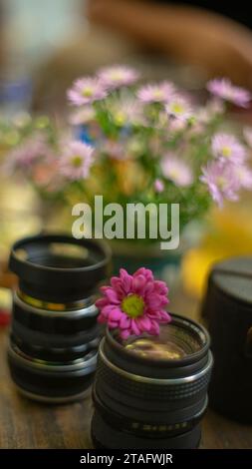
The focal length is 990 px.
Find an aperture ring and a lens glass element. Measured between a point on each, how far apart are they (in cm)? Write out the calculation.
Aperture ring: pixel (144, 425), depth ~ 53.7 cm
Lens glass element: pixel (166, 343), depth ~ 57.0 cm
Offset across the image ~ 4.3 cm
Depth offset = 57.0 - 53.7 = 3.3 cm
Distance = sqrt(offset across the image**2 + depth offset**2) = sqrt(4.3**2 + 3.3**2) = 5.4 cm
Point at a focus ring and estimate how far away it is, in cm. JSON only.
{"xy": [148, 387], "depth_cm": 52.9}
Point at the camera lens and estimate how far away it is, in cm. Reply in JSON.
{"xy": [56, 316], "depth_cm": 59.8}
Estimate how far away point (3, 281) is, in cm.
72.1
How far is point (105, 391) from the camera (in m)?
0.551
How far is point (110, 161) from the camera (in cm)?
72.4
